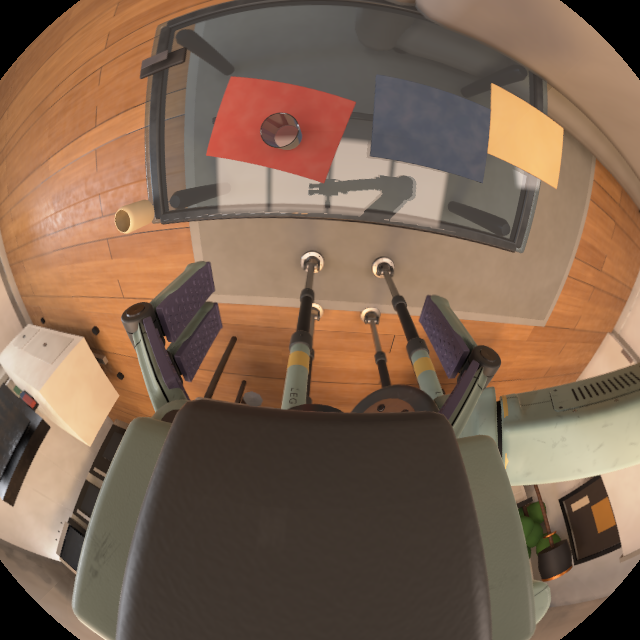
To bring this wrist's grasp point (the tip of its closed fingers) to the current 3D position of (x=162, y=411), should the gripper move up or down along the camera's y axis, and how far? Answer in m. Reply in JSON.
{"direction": "down", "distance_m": 0.032}

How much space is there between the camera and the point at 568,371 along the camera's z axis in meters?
1.411

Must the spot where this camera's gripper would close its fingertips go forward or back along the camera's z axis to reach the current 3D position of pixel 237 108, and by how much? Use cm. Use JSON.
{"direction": "forward", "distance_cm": 21.8}

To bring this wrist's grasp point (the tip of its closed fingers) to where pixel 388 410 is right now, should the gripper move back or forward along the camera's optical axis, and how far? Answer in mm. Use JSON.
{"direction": "forward", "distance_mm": 90}

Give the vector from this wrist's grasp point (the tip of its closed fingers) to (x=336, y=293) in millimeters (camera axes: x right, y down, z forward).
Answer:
(74, -107, 934)

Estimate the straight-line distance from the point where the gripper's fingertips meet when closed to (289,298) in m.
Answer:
0.972

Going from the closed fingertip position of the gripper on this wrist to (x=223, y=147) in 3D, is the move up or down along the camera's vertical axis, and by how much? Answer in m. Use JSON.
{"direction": "up", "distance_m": 0.365}

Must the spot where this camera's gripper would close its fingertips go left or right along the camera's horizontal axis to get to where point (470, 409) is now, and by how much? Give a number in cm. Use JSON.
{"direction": "right", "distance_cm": 5.3}

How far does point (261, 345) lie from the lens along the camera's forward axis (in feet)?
4.209

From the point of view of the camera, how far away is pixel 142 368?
60 mm

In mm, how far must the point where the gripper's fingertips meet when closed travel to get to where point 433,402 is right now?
156

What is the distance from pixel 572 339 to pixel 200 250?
8.721ft

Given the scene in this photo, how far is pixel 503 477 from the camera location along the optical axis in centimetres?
3.1

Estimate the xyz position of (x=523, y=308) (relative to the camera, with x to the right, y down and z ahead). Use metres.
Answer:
(1.184, -0.067, 1.052)

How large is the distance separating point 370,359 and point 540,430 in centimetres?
121.1

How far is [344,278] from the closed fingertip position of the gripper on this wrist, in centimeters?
91.2

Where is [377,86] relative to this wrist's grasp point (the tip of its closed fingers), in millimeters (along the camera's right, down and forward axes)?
(117, -466, 185)

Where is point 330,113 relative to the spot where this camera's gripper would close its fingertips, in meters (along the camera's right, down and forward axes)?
(0.021, -0.407, 0.229)

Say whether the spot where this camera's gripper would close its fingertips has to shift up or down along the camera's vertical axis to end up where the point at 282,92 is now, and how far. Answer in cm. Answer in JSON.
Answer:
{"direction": "up", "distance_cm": 45.5}

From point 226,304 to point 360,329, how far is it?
0.683 meters
